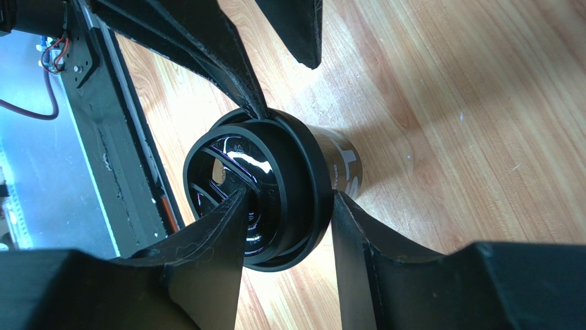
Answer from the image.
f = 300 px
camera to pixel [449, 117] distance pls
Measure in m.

About 0.187 meters.

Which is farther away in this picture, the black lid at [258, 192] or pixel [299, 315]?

Pixel [299, 315].

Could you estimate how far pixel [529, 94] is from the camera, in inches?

About 6.5 inches.

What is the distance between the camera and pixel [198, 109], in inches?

About 12.2 inches.

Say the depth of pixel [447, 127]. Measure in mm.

About 188 millimeters.

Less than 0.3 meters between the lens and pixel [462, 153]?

Yes.

